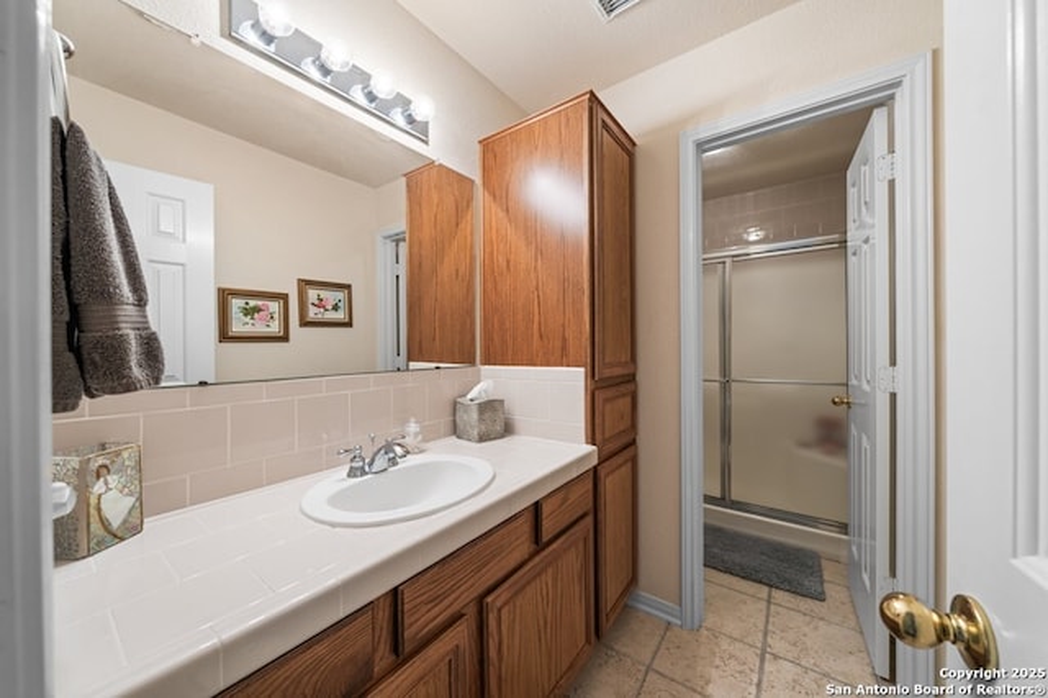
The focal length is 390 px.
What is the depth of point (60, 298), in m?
0.465
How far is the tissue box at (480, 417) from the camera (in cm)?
145.8
